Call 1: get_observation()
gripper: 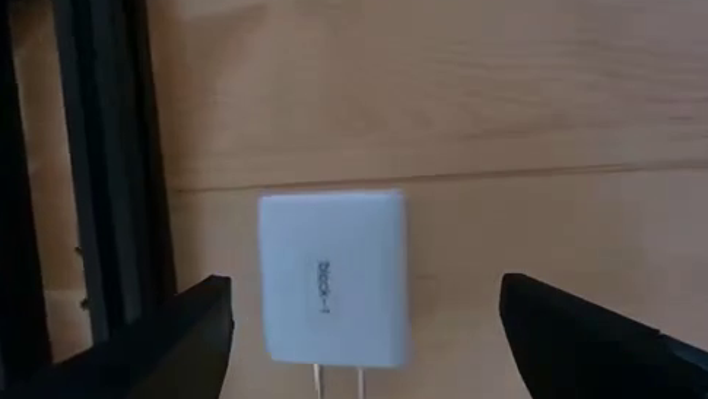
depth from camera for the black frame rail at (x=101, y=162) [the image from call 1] 5.5 inches.
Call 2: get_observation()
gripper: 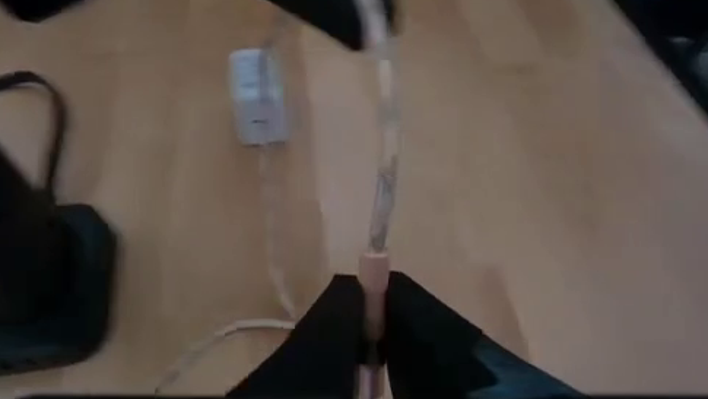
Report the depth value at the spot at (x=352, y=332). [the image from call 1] 4.8 inches.
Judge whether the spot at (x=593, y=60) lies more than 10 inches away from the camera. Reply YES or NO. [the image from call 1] NO.
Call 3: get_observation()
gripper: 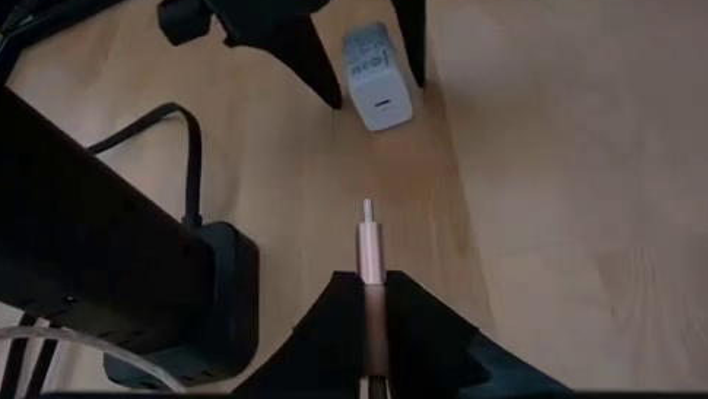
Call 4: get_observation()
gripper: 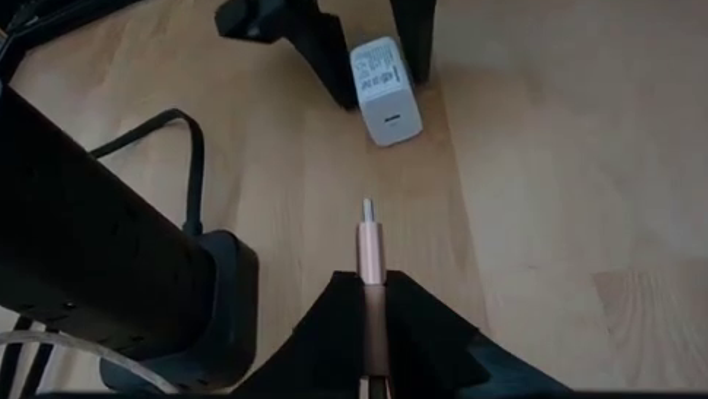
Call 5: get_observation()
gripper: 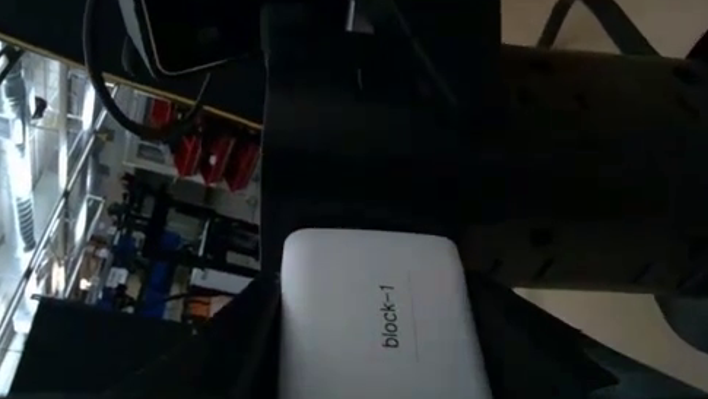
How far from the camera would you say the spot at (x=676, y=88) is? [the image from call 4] 9.2 inches.
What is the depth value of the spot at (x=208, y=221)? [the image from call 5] 135.3 inches.
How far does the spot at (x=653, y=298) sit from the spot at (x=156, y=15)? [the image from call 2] 15.4 inches.
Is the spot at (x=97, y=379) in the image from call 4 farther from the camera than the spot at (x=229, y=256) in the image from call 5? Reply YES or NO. NO.
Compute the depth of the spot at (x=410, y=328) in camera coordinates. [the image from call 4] 3.0 inches.
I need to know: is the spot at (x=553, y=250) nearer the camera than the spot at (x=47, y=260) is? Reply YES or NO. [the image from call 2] NO.
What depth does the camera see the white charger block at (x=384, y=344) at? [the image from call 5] 3.2 inches.
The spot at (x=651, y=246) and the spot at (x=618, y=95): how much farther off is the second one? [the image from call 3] 1.6 inches.
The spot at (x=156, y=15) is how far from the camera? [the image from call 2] 14.8 inches.
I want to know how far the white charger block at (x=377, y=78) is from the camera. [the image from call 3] 9.7 inches.
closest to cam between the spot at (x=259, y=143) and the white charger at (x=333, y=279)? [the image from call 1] The white charger at (x=333, y=279).
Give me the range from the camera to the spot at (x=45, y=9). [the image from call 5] 47.2 inches.
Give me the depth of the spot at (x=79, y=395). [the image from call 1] 2.1 inches.
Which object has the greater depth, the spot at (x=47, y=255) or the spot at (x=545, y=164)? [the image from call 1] The spot at (x=47, y=255).
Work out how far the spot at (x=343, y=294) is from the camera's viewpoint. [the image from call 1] 4.7 inches.
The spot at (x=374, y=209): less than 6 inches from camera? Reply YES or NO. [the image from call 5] YES.
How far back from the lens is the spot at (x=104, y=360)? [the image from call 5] 111.5 inches.
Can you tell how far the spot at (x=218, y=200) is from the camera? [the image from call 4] 11.7 inches.
